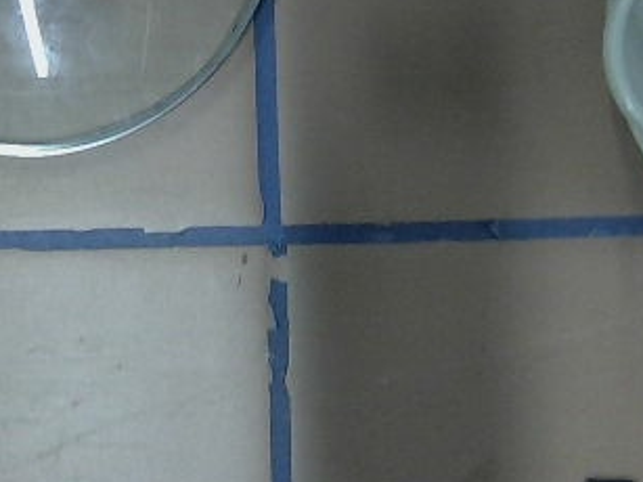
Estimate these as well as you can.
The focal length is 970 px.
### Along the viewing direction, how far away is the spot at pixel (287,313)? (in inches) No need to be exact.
19 inches

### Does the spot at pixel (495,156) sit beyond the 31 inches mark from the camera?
No

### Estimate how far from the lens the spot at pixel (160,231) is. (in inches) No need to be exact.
18 inches

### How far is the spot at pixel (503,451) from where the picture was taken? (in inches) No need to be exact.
19 inches

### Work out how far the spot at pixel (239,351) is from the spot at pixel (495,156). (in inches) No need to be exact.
6 inches

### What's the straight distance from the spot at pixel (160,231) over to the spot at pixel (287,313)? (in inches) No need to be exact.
3 inches

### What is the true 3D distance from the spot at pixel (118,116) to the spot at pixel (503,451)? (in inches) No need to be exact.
10 inches

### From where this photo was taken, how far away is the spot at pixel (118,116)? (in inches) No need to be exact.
18 inches

